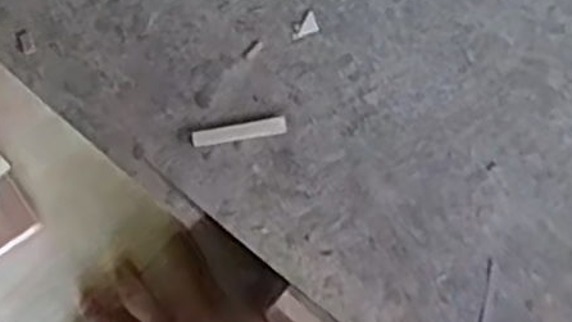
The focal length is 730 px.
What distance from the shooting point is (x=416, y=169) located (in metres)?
1.471

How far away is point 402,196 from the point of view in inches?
57.36

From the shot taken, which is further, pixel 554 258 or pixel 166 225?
pixel 554 258

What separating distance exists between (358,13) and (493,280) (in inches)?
25.20

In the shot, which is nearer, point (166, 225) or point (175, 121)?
point (166, 225)

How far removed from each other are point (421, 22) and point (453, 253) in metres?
0.508

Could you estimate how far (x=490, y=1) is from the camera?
1.566 m

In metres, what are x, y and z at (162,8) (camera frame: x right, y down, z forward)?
(-0.274, -0.345, 1.642)

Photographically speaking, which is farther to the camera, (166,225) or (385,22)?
(385,22)

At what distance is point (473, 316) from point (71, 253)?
0.945 metres

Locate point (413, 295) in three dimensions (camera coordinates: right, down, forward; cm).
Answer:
(24.5, 25.4, 139.5)

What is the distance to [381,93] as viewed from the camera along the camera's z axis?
5.017 ft

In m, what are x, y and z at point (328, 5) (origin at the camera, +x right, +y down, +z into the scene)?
(0.098, -0.349, 1.605)

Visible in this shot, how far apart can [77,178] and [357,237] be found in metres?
0.871

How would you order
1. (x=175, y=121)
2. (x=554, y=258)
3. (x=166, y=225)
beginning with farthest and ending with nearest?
1. (x=175, y=121)
2. (x=554, y=258)
3. (x=166, y=225)

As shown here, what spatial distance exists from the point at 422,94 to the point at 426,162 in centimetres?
14.8

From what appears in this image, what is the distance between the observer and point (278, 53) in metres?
1.577

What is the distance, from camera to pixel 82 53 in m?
1.627

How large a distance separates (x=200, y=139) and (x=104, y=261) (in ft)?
3.015

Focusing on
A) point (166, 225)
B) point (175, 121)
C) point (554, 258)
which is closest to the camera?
point (166, 225)

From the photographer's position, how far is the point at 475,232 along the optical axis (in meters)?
1.422

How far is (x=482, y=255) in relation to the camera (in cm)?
140.9

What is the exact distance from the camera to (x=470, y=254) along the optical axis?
55.39 inches
